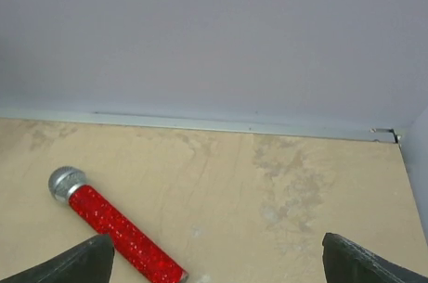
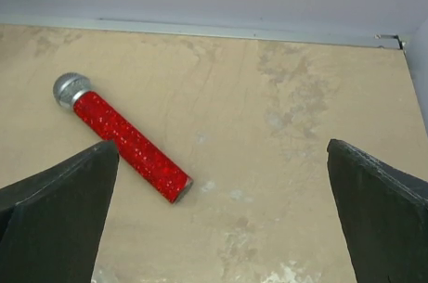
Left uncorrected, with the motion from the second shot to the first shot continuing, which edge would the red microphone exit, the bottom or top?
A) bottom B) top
A
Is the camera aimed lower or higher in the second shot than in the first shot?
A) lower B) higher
A
